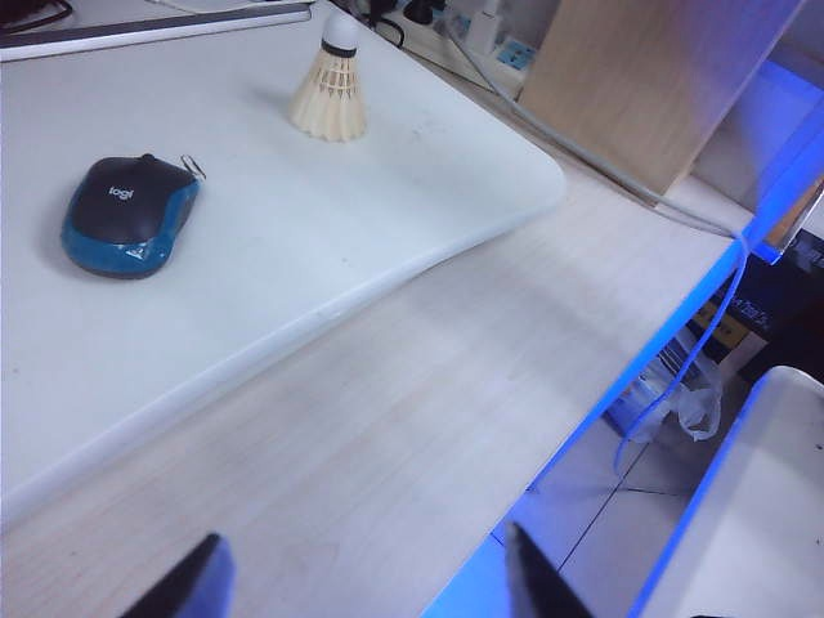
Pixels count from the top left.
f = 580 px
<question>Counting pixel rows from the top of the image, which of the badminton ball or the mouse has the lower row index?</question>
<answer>the badminton ball</answer>
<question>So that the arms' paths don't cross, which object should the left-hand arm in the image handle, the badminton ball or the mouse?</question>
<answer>the mouse</answer>
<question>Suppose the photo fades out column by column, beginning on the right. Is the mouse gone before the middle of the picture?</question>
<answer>no</answer>
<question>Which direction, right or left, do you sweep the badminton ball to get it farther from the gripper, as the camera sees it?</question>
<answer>left</answer>
